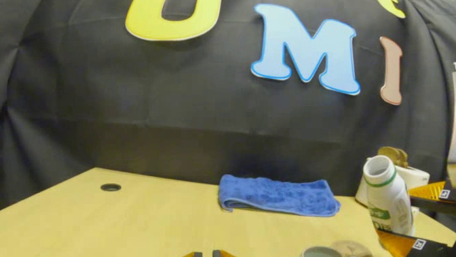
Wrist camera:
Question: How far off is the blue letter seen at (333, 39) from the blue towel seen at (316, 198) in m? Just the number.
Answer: 0.618

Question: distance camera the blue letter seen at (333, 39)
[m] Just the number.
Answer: 0.541

